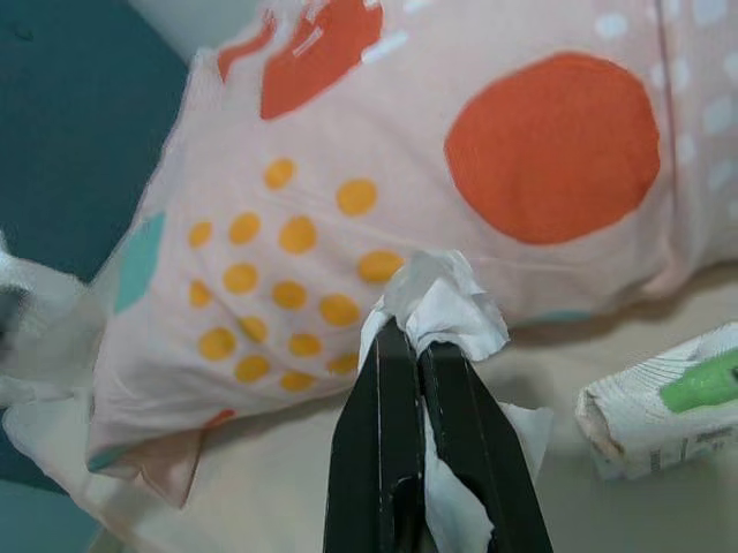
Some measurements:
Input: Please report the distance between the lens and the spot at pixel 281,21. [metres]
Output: 0.253 m
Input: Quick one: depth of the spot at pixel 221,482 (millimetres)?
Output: 263 mm
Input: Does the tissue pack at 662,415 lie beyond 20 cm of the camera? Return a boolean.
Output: False
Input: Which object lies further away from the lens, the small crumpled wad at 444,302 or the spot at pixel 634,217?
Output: The spot at pixel 634,217
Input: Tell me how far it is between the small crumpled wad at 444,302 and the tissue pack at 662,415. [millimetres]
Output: 106 mm
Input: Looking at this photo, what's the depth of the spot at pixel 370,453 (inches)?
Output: 2.7 in
